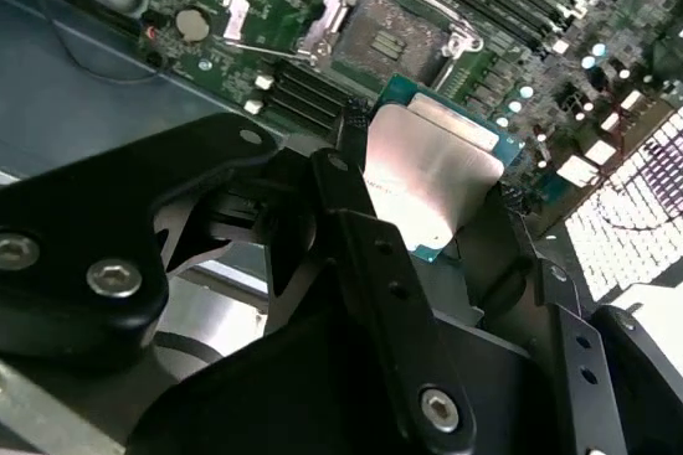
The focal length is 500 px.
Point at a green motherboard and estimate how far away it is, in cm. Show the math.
Pixel: (529, 16)
Opposite edges: (143, 46), (656, 46)
Size in pixels = 656 - 143 = 513 px
Real size ≈ 32.7 cm
Distance from the camera = focal length * real size / size in pixels = 500 * 32.7 / 513 = 31.9 cm
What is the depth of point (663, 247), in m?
0.25
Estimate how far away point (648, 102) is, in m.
0.31
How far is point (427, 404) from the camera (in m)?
0.06
